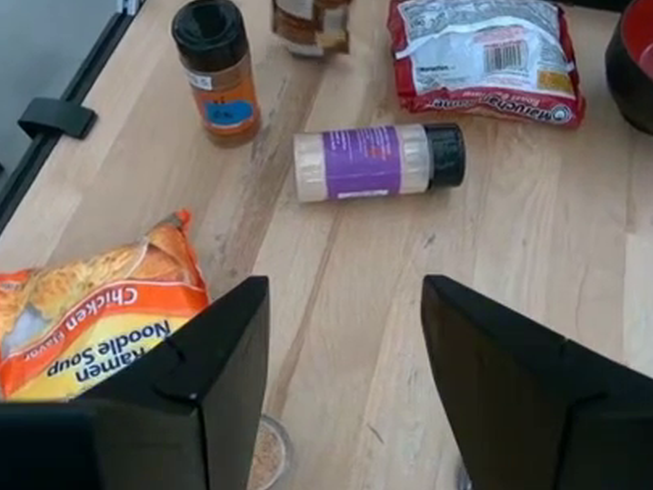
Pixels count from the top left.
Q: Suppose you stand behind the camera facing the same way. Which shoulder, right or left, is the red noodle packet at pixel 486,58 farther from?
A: Left.
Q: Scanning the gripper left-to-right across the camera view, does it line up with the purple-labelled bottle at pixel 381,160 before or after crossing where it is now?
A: After.
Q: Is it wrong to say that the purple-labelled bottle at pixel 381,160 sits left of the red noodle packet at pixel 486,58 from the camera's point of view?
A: No.
